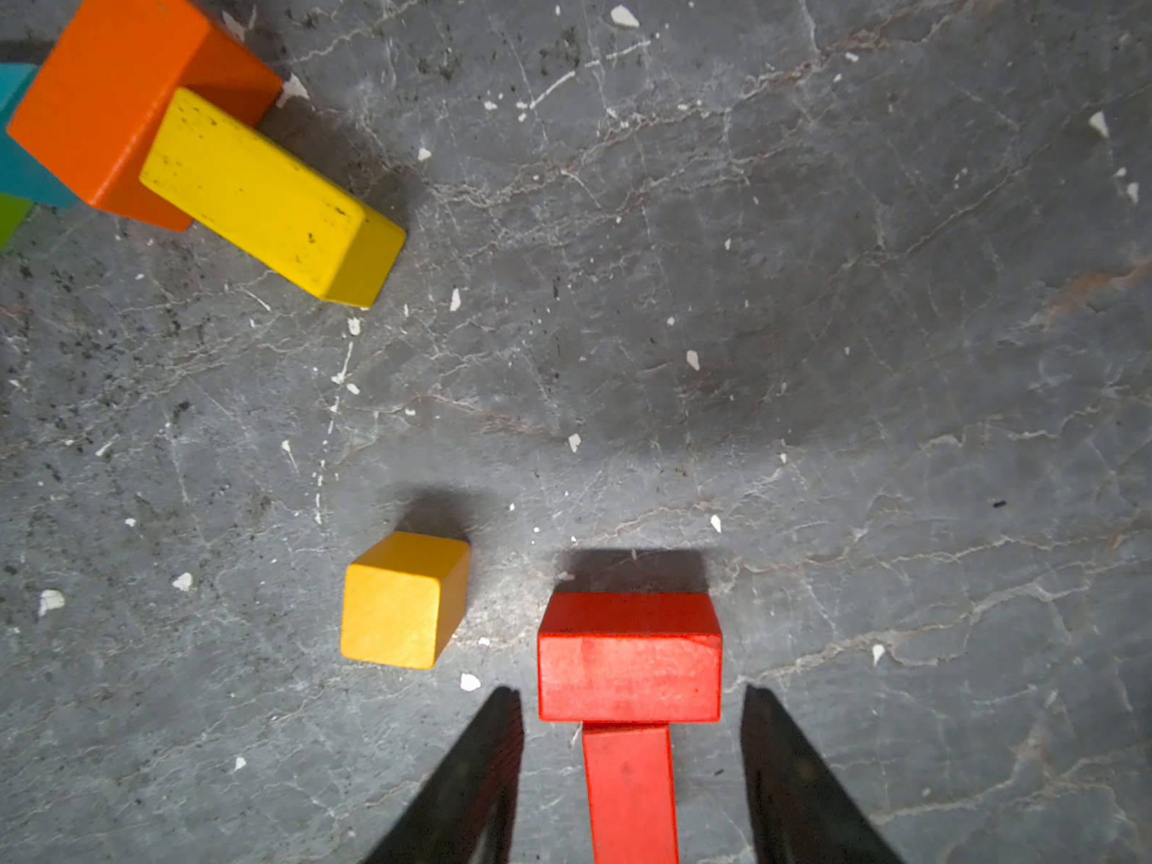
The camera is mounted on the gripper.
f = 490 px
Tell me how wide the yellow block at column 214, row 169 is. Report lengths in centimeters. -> Approx. 2.8 cm.
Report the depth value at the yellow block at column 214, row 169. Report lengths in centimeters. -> Approx. 13.5 cm.
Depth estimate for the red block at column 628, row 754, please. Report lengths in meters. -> Approx. 0.161 m.
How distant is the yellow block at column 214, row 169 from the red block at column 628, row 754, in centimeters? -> Approx. 20.4 cm.
